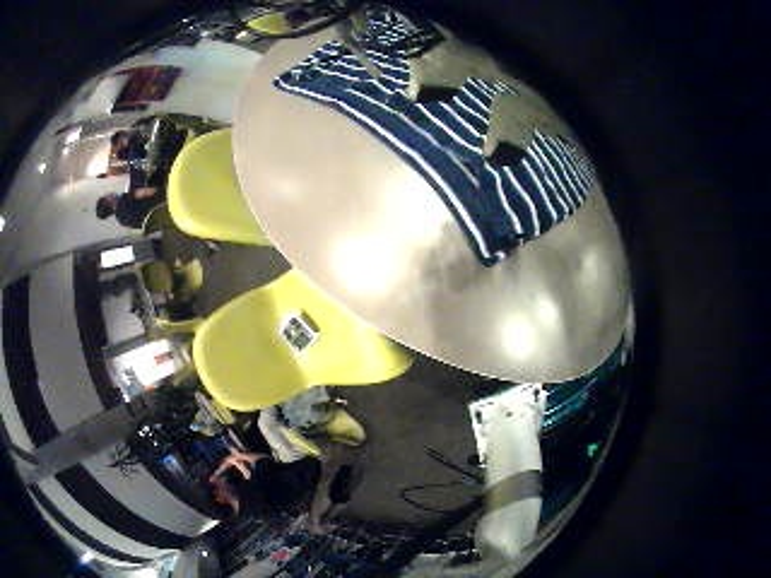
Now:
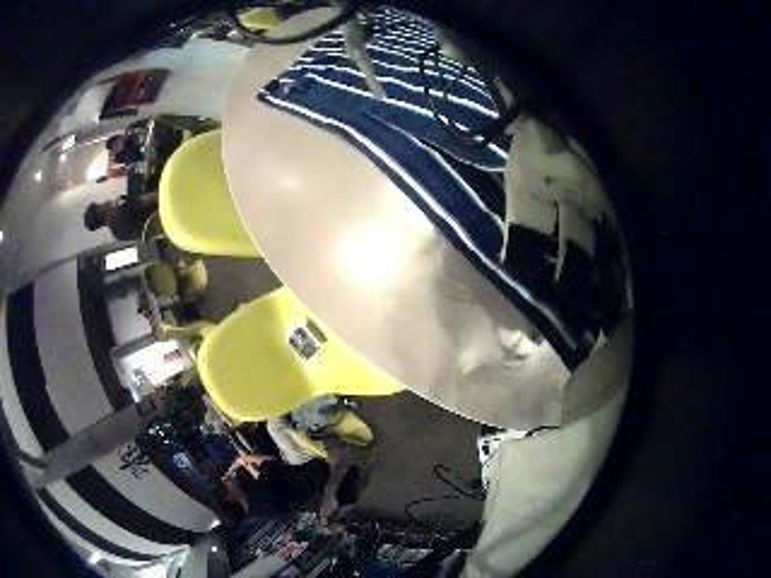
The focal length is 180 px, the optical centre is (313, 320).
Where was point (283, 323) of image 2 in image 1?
[278, 313]
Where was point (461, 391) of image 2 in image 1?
[443, 334]
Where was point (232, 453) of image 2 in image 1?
[223, 452]
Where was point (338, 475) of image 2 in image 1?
[330, 474]
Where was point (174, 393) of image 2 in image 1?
[166, 392]
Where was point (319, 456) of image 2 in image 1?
[311, 453]
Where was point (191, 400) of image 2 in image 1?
[183, 400]
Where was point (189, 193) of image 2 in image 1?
[197, 183]
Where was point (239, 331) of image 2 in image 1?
[236, 318]
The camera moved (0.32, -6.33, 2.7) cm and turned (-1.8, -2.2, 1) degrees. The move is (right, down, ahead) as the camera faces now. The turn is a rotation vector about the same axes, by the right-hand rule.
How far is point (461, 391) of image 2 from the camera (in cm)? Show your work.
Match in image 1: (443, 334)
Lens distortion: too large to triangulate
Estimated depth ≈ 14.1 cm
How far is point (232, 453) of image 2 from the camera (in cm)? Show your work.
Match in image 1: (223, 452)
Lens distortion: too large to triangulate
Estimated depth ≈ 126.0 cm
